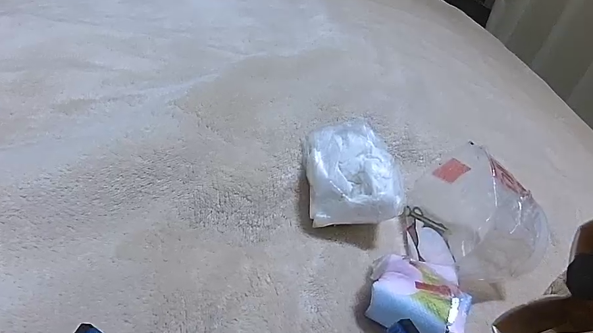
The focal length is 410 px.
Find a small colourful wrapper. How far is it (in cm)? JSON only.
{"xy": [420, 299], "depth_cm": 16.3}
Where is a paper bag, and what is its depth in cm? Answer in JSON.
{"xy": [557, 316], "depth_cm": 13.7}
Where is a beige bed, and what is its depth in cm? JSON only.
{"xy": [49, 112], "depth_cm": 19.7}
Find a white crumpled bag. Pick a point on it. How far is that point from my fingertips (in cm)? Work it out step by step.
Where the fingertips would meet: pixel (247, 329), depth ≈ 13.1 cm
White crumpled bag: pixel (350, 172), depth ≈ 19.5 cm
Forward = object depth - fingertip depth = 19.5 - 13.1 = 6.4 cm
Right of the fingertips ≈ 5.0 cm
Down from the fingertips ≈ -6.0 cm
Distance = √(forward² + right² + down²) = √(6.4² + 5.0² + (-6.0)²) = 10.1 cm
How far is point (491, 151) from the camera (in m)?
0.34
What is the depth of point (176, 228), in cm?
16.9
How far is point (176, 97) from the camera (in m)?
0.22
